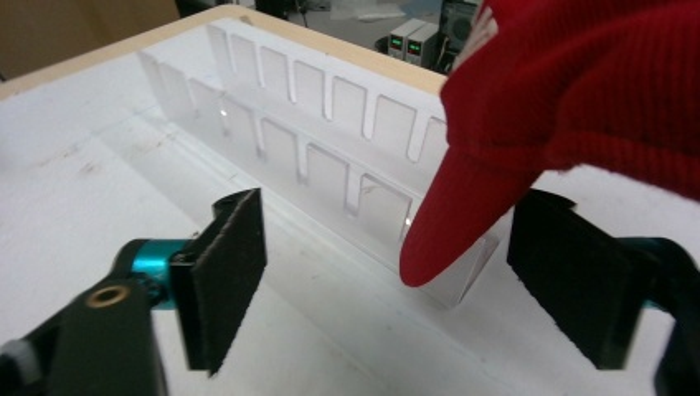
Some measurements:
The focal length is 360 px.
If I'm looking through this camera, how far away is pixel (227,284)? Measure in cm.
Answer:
8.1 centimetres
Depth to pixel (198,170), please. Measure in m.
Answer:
0.282 metres
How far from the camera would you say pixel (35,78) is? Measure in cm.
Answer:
41.8 centimetres
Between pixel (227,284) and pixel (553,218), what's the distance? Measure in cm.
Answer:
7.7 centimetres
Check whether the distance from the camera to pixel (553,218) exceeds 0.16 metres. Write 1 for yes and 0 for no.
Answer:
0
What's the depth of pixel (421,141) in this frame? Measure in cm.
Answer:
23.6 centimetres
